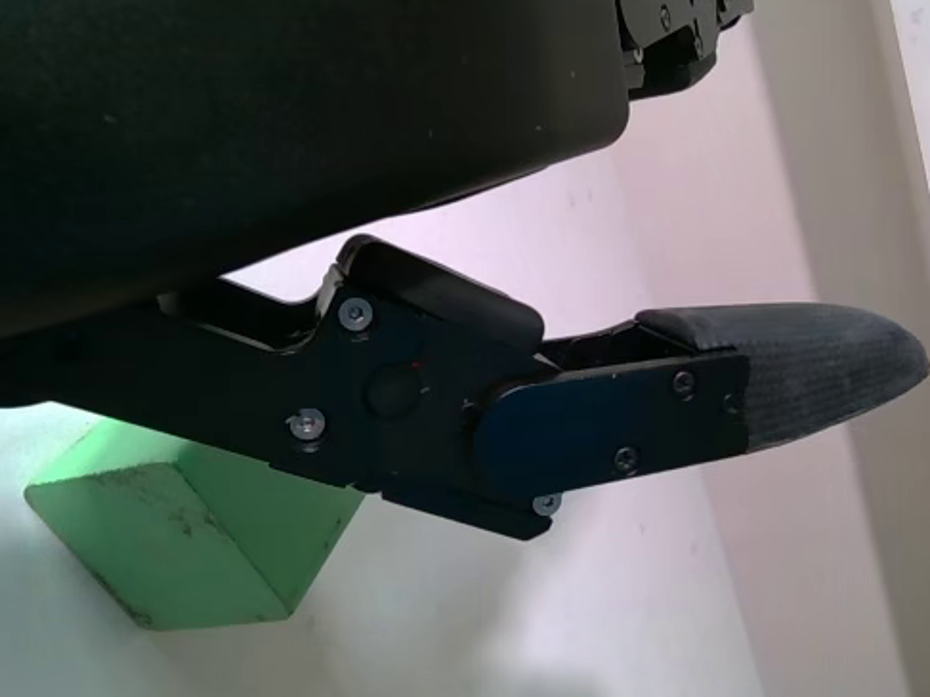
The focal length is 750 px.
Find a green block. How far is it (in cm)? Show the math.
Pixel: (193, 533)
Opposite edges: (25, 491), (314, 578)
Span in pixels = sqrt((314 - 25)^2 + (578 - 491)^2) = 302 px
Actual span ≈ 6.0 cm
Distance = focal length * actual span / span in pixels = 750 * 6.0 / 302 = 14.9 cm
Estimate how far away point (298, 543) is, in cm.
15.7
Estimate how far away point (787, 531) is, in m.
0.594
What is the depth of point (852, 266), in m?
0.539
